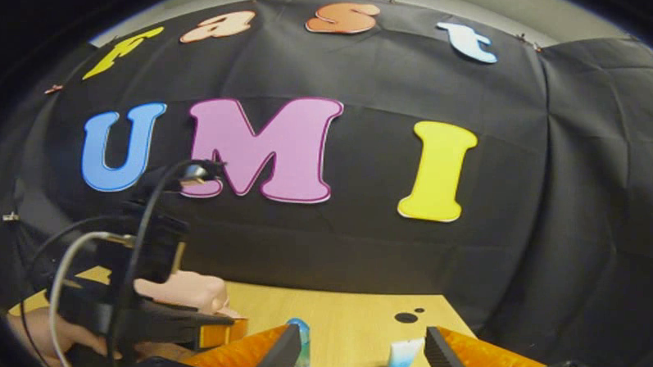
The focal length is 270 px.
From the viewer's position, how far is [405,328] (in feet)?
1.512

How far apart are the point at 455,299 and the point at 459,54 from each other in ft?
2.795

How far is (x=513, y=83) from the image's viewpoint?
62.9 cm

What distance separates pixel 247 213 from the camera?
58.7 cm

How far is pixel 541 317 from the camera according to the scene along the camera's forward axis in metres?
0.463

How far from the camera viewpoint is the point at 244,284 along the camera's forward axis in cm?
63.7

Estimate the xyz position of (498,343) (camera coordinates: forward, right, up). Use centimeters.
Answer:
(55.3, 55.7, -57.3)

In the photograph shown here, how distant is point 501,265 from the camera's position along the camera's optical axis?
62.2 cm

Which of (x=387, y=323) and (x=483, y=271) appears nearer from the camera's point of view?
(x=387, y=323)

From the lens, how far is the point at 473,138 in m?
0.608

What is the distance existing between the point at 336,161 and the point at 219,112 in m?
0.317

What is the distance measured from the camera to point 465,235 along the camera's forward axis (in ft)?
2.007

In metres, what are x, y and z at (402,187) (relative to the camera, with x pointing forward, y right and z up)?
(0.598, 0.179, -0.007)

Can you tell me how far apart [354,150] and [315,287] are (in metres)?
0.406

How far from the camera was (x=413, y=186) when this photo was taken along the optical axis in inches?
23.59

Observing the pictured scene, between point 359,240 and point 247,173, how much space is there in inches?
12.58

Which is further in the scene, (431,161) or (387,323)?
(431,161)

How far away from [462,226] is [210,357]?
67.2 cm

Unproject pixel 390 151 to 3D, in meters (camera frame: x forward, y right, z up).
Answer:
(0.596, 0.147, 0.087)

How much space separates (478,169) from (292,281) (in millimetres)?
598
